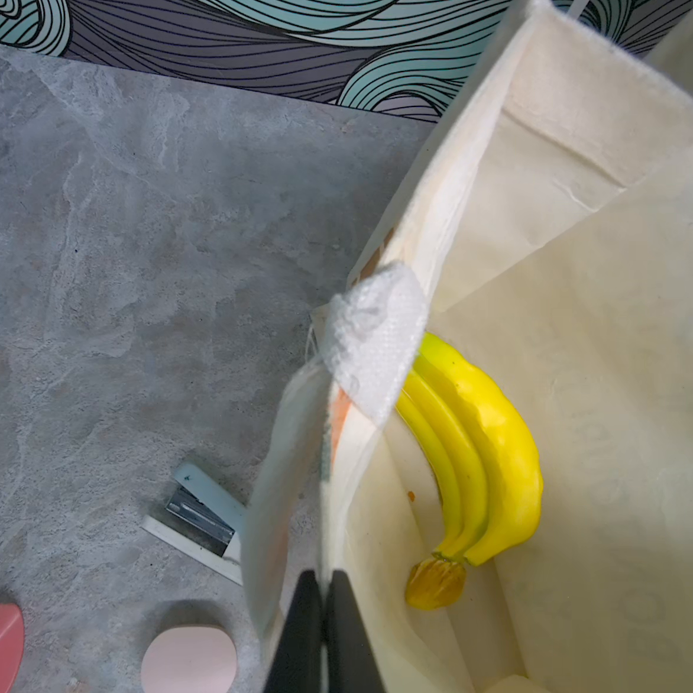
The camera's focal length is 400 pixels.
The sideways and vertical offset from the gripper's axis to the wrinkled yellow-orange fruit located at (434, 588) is 0.086 m to the right and 0.177 m down.
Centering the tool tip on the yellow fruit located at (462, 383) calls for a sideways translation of 0.096 m to the right.
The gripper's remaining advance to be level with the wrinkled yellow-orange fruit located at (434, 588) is 0.123 m.
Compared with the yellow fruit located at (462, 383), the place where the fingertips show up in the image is lower.
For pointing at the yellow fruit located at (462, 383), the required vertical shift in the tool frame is down.
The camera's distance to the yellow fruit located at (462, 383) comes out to 0.256 m.
